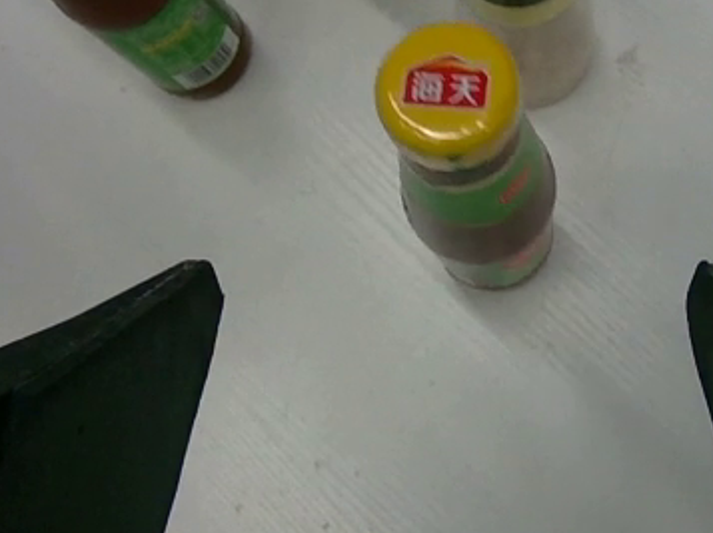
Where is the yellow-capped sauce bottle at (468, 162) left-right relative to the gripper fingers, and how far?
0.4 cm to the right

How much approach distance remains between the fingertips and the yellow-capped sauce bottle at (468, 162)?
approx. 3.7 cm

